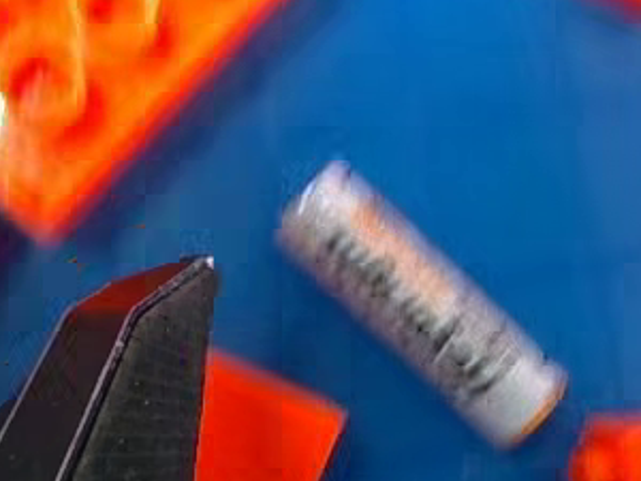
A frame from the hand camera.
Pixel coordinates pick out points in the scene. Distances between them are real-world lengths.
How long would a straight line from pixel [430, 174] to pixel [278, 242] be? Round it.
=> Roughly 3cm.
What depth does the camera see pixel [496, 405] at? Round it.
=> Roughly 12cm.
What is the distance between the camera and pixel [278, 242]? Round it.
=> Roughly 13cm.
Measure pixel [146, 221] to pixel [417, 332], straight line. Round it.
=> Roughly 4cm.
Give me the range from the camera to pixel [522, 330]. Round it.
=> Roughly 13cm.
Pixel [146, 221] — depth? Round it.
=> Roughly 13cm.
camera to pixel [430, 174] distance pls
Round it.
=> Roughly 14cm.
